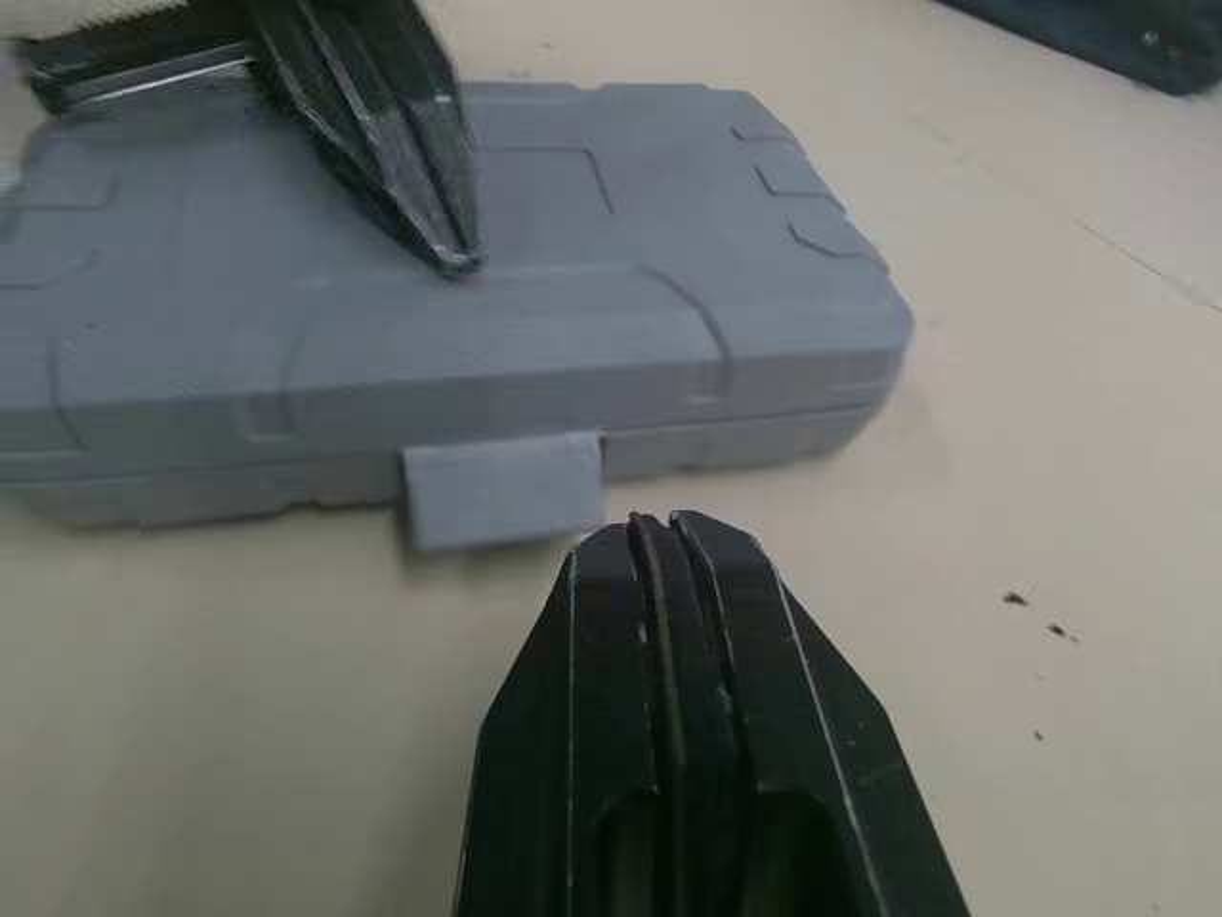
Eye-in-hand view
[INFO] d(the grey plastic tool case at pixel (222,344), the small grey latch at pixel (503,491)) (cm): 5.5
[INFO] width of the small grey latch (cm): 1.9
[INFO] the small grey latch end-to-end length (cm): 3.7
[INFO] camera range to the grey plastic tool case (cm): 12.9
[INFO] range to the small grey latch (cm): 14.7
